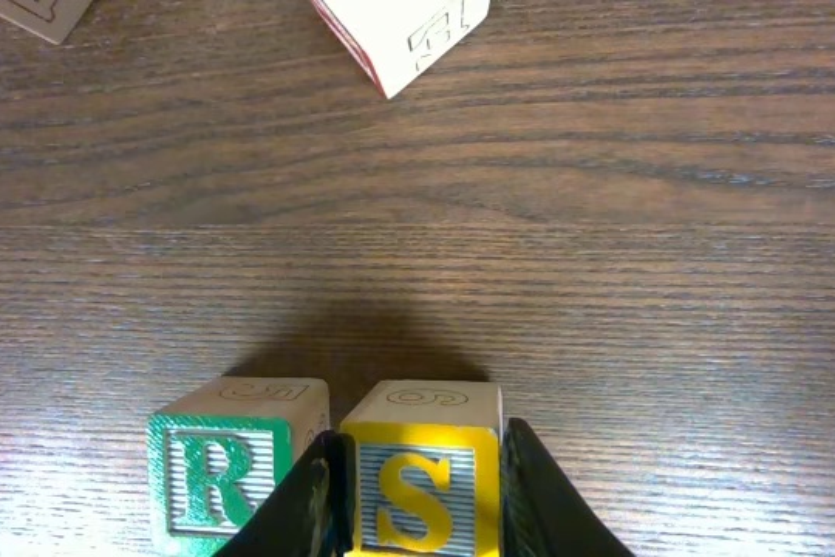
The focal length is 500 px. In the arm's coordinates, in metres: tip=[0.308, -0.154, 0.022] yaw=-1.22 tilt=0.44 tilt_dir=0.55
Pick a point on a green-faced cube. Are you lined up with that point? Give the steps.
Green-faced cube: at (232, 433)
Spot straight below the gripper: (418, 409)
Error right in the image ≈ -0.035 m
Error up in the image ≈ 0.003 m
Image right, in the arm's axes = (cos(yaw), sin(yaw)) = (cos(-1.22), sin(-1.22)) = (0.344, -0.939)
Image up, in the arm's axes = (-sin(yaw), cos(yaw)) = (0.939, 0.344)
Move = error right × image right + error up × image up = -0.035 × (0.344, -0.939) + 0.003 × (0.939, 0.344) = (-0.009, 0.034) m
Goal = tip + move = (0.308, -0.154) + (-0.009, 0.034) = (0.299, -0.120) m
Length of the move = √((-0.009)² + 0.034²) = 0.035 m
Lined up (within 0.02 m)? 0.035 ≥ 0.02, so no
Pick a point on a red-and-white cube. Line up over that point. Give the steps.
Red-and-white cube: at (398, 33)
Spot straight below the gripper: (418, 409)
Error right in the image ≈ -0.002 m
Error up in the image ≈ 0.081 m
Image right, in the arm's axes = (cos(yaw), sin(yaw)) = (cos(-1.22), sin(-1.22)) = (0.344, -0.939)
Image up, in the arm's axes = (-sin(yaw), cos(yaw)) = (0.939, 0.344)
Move = error right × image right + error up × image up = -0.002 × (0.344, -0.939) + 0.081 × (0.939, 0.344) = (0.075, 0.030) m
Goal = tip + move = (0.308, -0.154) + (0.075, 0.030) = (0.383, -0.124) m
Length of the move = √(0.075² + 0.030²) = 0.081 m
Lined up to begin with (within 0.02 m)? 0.081 ≥ 0.02, so no
